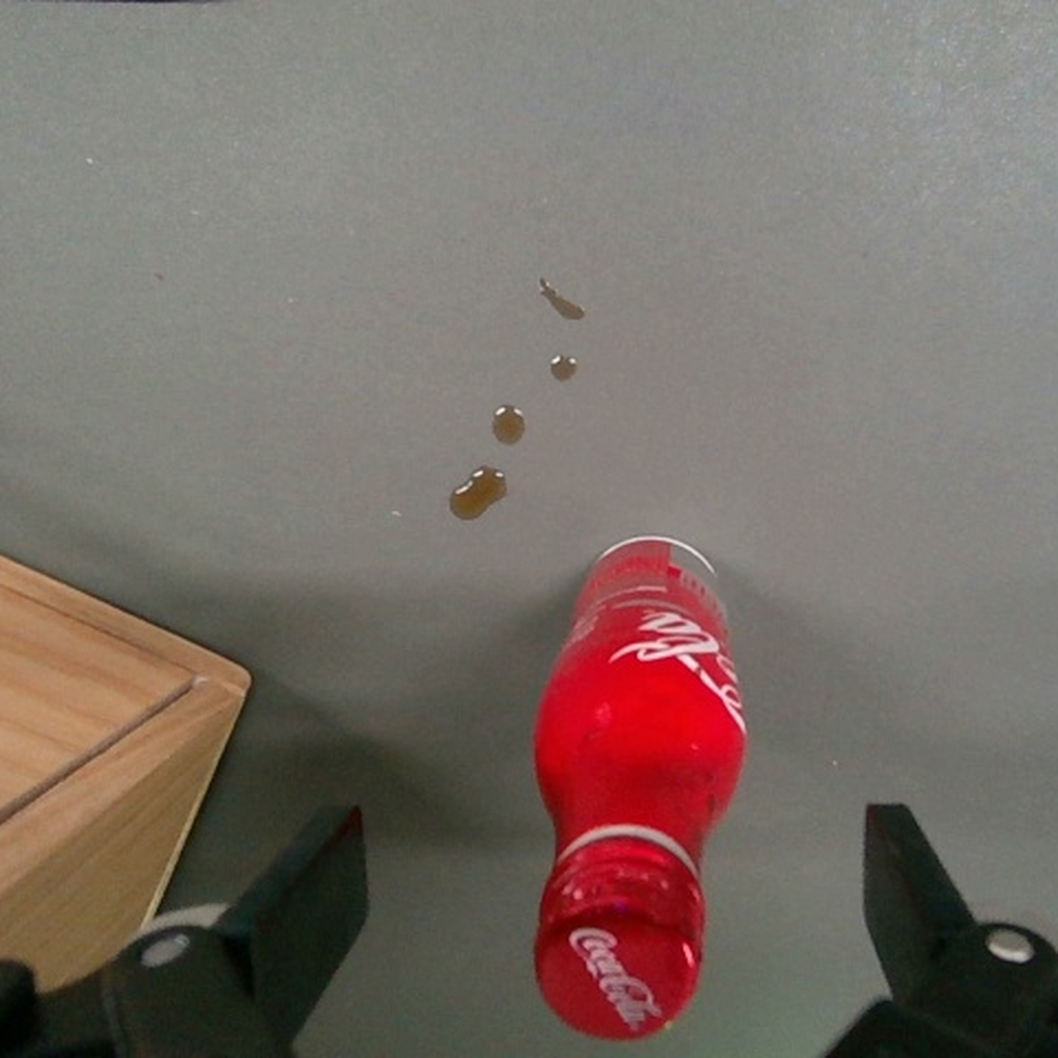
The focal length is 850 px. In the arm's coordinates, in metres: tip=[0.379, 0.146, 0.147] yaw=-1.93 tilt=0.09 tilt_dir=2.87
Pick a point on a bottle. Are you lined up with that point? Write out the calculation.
Bottle: pixel (644, 752)
Spot straight below the gripper: (605, 821)
Offset right in the picture ≈ 0.007 m
Offset up in the picture ≈ 0.001 m
Picture right, in the arm's axes = (cos(yaw), sin(yaw)) = (cos(-1.93), sin(-1.93)) = (-0.352, -0.936)
Picture up, in the arm's axes = (-sin(yaw), cos(yaw)) = (0.936, -0.352)
Move = offset right × picture right + offset up × picture up = 0.007 × (-0.352, -0.936) + 0.001 × (0.936, -0.352) = (-0.002, -0.007) m
Target = tip + move = (0.379, 0.146) + (-0.002, -0.007) = (0.377, 0.139) m
Distance to move = √((-0.002)² + (-0.007)²) = 0.007 m
Lined up (within 0.02 m)? 0.007 < 0.02, so yes
